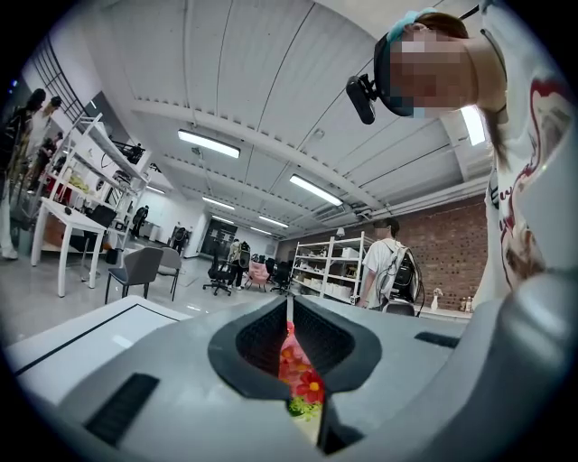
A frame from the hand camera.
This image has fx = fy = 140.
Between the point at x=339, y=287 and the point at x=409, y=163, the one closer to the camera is the point at x=409, y=163.
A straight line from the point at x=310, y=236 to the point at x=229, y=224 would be 11 feet long.
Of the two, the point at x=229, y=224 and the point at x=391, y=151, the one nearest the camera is the point at x=391, y=151.
